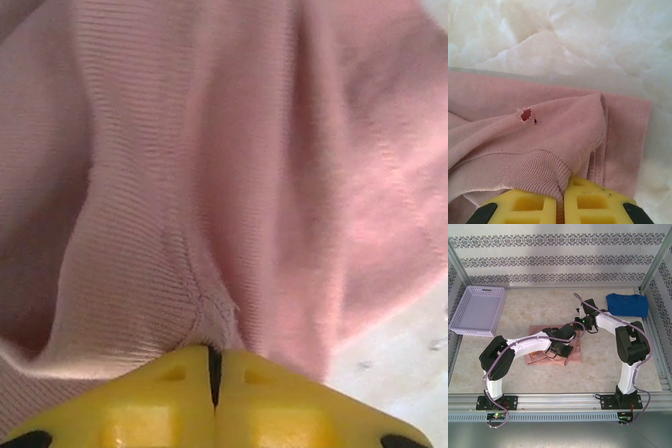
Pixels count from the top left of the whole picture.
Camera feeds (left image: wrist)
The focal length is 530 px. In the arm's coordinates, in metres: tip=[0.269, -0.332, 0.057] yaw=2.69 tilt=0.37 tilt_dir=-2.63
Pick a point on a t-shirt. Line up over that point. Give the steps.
T-shirt: at (152, 125)
Where the gripper would land: (206, 355)
Gap right in the picture ≈ -0.009 m
Gap up in the picture ≈ 0.043 m
Picture right, in the arm's axes = (cos(yaw), sin(yaw)) = (cos(2.69), sin(2.69)) = (-0.900, 0.436)
Picture up, in the arm's axes = (-sin(yaw), cos(yaw)) = (-0.436, -0.900)
Move = gap right × picture right + gap up × picture up = -0.009 × (-0.900, 0.436) + 0.043 × (-0.436, -0.900) = (-0.011, -0.043) m
New position = tip + move = (0.269, -0.332) + (-0.011, -0.043) = (0.258, -0.375) m
Distance to move = √((-0.011)² + (-0.043)²) = 0.044 m
Already lined up (within 0.02 m)? 0.044 ≥ 0.02, so no
